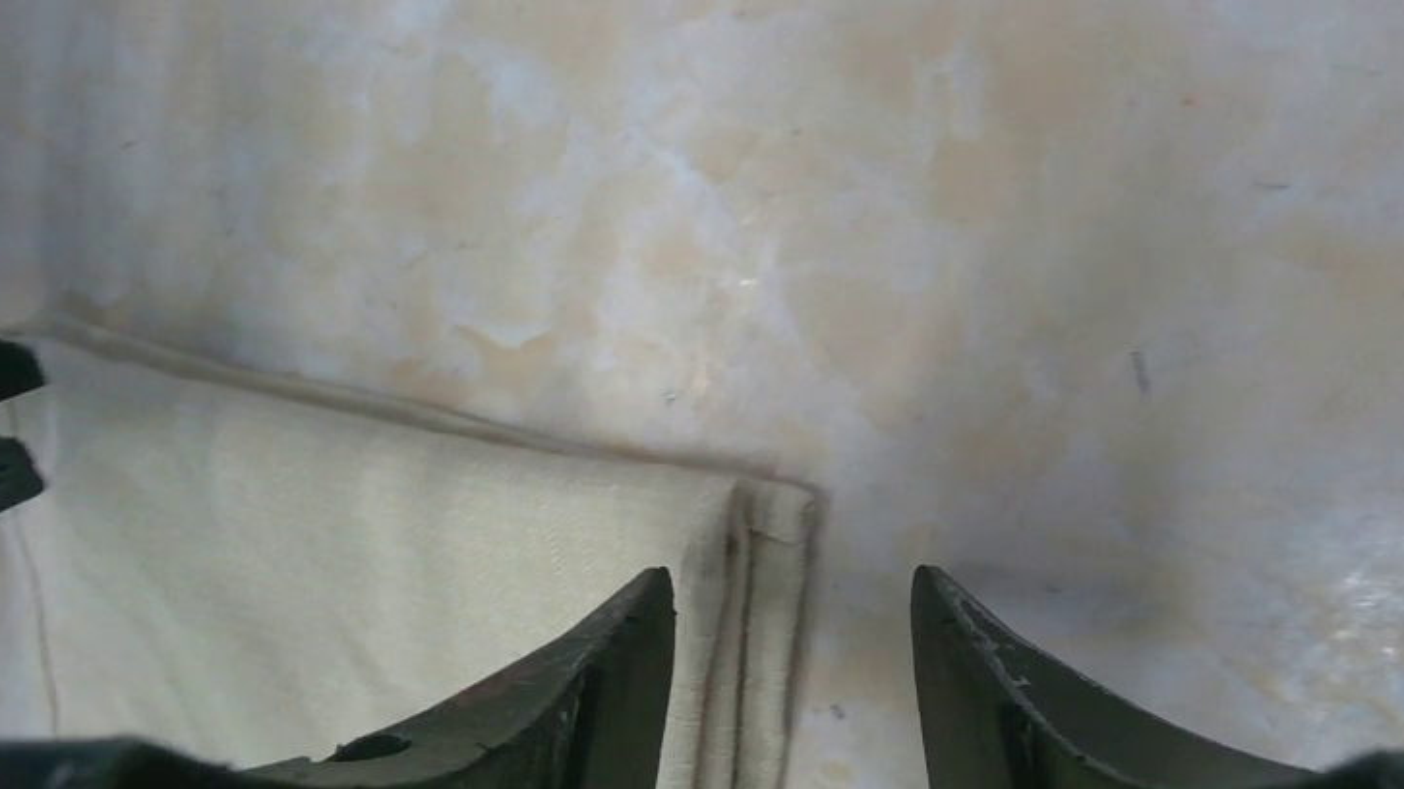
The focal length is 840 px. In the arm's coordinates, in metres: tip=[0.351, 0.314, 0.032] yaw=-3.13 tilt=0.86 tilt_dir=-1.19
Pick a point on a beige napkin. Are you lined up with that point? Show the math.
Beige napkin: pixel (298, 550)
Spot straight below the gripper: (821, 571)
Error right in the picture ≈ -0.139 m
Error up in the picture ≈ -0.005 m, after correcting for the viewing angle (in raw pixels, the point is above the landing spot)
Picture right, in the arm's axes = (cos(yaw), sin(yaw)) = (cos(-3.13), sin(-3.13)) = (-1.000, -0.012)
Picture up, in the arm's axes = (-sin(yaw), cos(yaw)) = (0.012, -1.000)
Move = error right × picture right + error up × picture up = -0.139 × (-1.000, -0.012) + (-0.005) × (0.012, -1.000) = (0.139, 0.007) m
New position = tip + move = (0.351, 0.314) + (0.139, 0.007) = (0.490, 0.321) m
Distance to move = √(0.139² + 0.007²) = 0.139 m
Lined up (within 0.02 m)? 0.139 ≥ 0.02, so no
